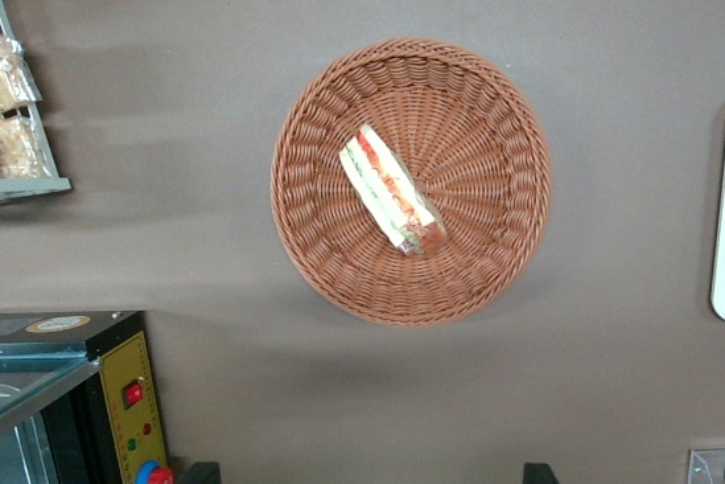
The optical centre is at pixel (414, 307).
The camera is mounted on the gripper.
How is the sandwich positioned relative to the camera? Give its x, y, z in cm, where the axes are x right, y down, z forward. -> (-2.2, -11.1, 49.3)
